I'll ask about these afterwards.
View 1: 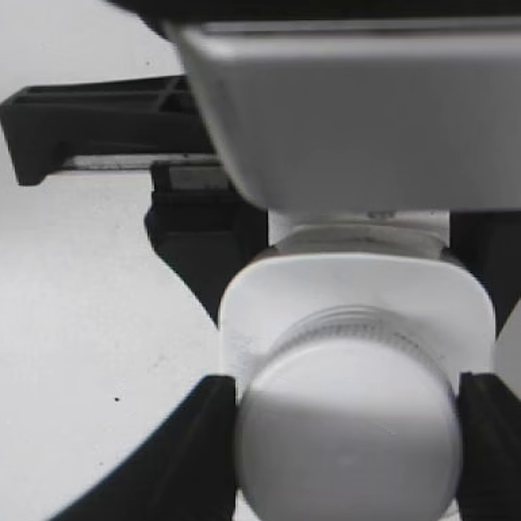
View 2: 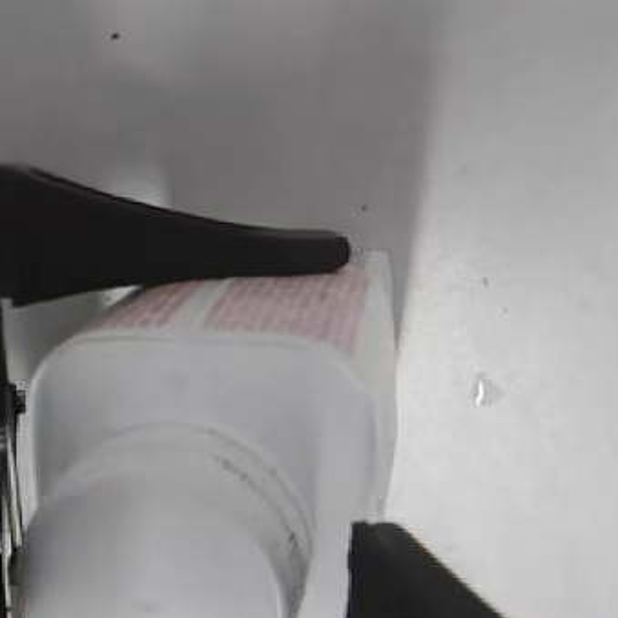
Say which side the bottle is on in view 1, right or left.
right
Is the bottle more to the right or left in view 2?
left
